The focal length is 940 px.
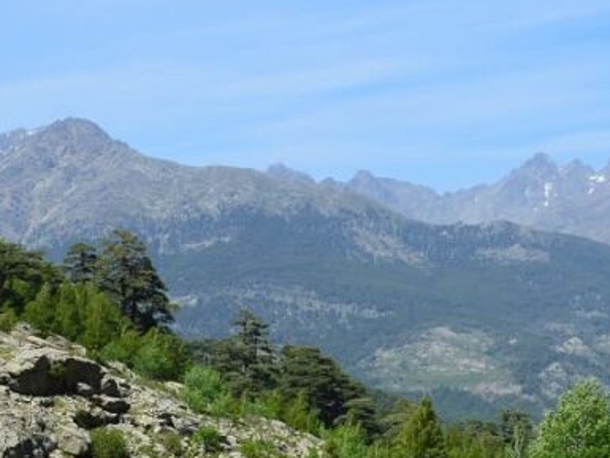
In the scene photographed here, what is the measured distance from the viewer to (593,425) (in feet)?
169

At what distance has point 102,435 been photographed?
6676cm

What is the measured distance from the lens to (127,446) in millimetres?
68497

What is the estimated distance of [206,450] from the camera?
72026mm

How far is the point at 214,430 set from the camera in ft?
254

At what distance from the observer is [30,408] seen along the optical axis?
66161 mm

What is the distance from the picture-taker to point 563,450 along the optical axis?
5100cm

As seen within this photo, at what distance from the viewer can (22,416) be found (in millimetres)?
63746
